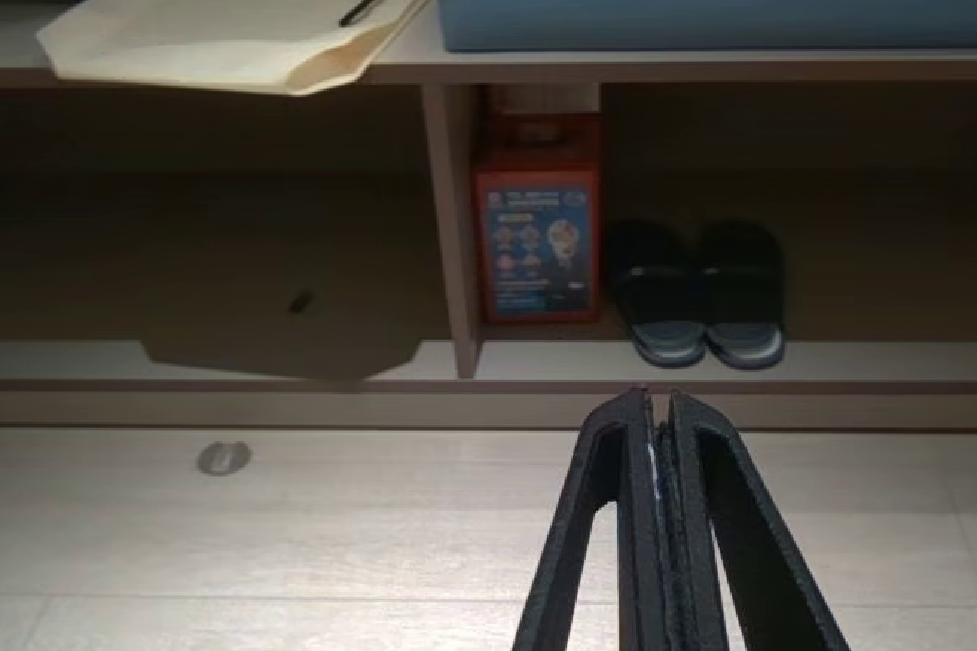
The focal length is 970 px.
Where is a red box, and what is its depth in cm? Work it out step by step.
Location: (539, 165)
Endpoints: (537, 116), (537, 321)
Apparent size = 321 − 116 = 205 px
Actual size ≈ 23.0 cm
Depth = focal length × actual size / apparent size = 970 × 23.0 / 205 = 108.8 cm
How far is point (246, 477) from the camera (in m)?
1.070
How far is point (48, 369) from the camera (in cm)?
110.4
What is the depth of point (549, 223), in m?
1.058
